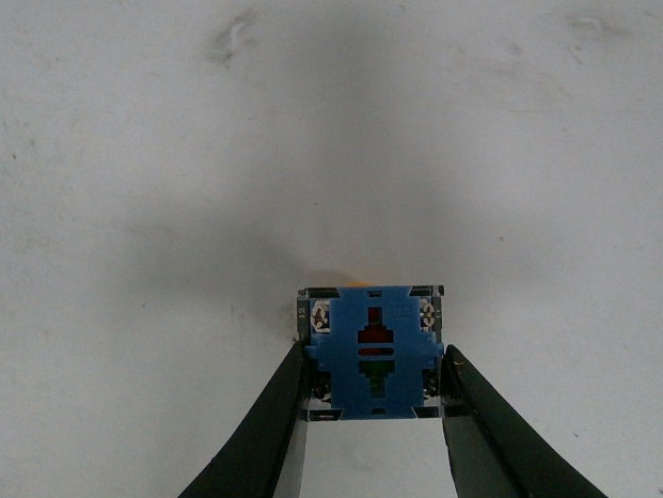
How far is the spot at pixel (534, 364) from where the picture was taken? 17.6cm
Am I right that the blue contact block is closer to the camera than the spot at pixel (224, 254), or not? yes
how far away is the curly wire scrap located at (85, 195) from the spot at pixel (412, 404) I don't see the curly wire scrap anywhere in the frame.
